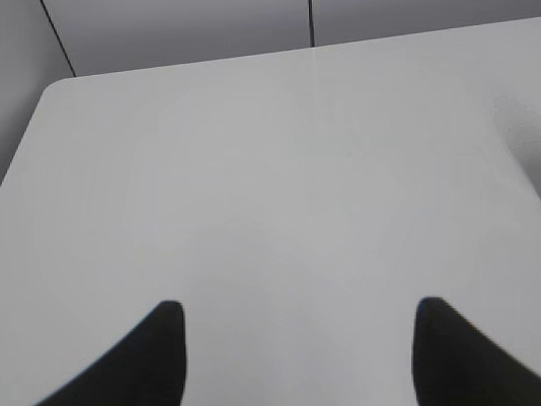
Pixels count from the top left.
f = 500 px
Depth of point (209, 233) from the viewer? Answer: 49.5 centimeters
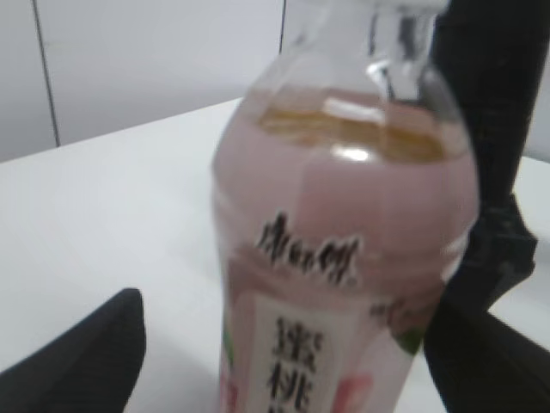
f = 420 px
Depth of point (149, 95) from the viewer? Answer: 62.8 centimeters
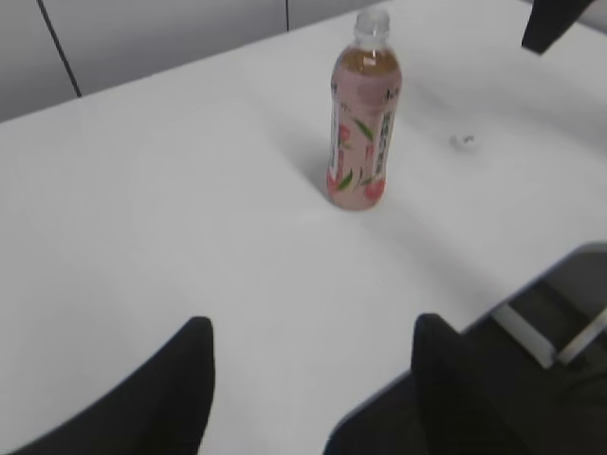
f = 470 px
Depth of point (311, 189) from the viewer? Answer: 52.9 centimeters
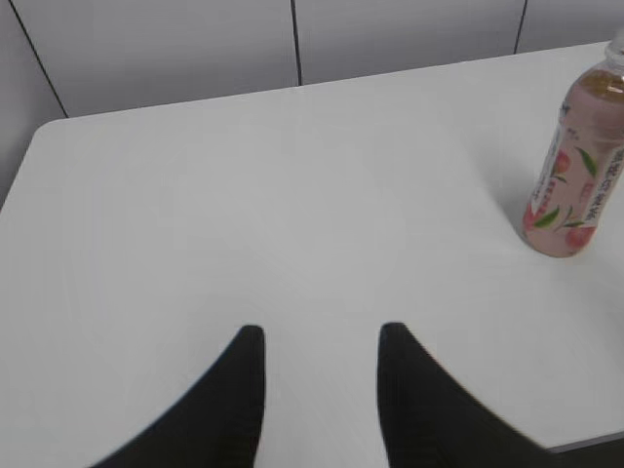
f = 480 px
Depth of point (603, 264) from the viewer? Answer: 45.8 centimeters
